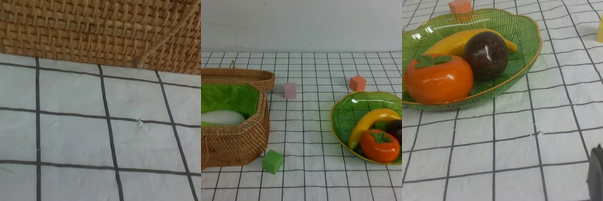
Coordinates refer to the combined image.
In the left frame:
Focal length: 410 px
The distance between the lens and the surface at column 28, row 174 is 9 in.
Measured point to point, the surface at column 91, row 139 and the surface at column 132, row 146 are 1 in apart.
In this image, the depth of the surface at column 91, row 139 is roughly 10 in.
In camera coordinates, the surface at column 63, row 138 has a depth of 10 in.
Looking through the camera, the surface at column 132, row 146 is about 11 in away.
